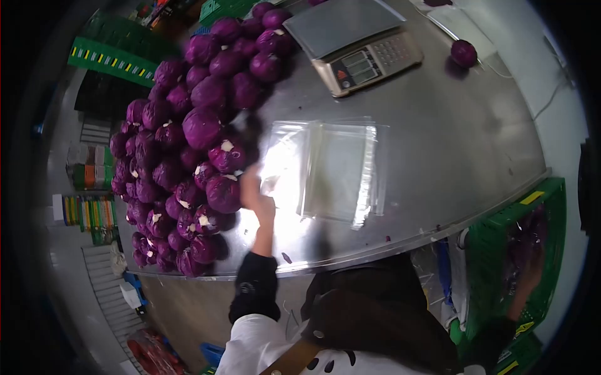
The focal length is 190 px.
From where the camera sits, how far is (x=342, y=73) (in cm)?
48.3

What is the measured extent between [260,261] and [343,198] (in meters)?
0.273

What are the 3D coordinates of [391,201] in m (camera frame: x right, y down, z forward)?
(0.245, 0.038, 0.477)

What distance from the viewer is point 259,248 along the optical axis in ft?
1.271

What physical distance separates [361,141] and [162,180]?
69.6cm

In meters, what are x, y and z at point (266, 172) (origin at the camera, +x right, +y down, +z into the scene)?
(-0.109, -0.048, 0.608)

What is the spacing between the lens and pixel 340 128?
508mm

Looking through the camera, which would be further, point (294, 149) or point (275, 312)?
point (294, 149)

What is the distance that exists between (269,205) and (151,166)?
0.585 meters

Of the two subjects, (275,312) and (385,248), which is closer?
(275,312)

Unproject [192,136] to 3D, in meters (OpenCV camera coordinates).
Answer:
(-0.309, -0.146, 0.473)

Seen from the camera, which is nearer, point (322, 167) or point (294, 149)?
point (322, 167)

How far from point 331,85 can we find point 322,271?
1.780 feet

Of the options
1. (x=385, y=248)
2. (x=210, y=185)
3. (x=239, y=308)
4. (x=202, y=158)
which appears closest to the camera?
(x=239, y=308)

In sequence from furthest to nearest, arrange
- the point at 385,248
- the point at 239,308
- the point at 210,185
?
the point at 210,185, the point at 385,248, the point at 239,308

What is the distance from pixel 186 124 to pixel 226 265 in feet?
1.830

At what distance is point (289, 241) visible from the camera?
0.586 meters

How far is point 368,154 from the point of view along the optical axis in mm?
496

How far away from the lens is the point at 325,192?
52.0 centimetres

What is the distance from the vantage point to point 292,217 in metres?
0.578

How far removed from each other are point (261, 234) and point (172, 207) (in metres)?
0.549

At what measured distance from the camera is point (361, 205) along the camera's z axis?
50.1 cm

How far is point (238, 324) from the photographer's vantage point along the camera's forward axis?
274 mm
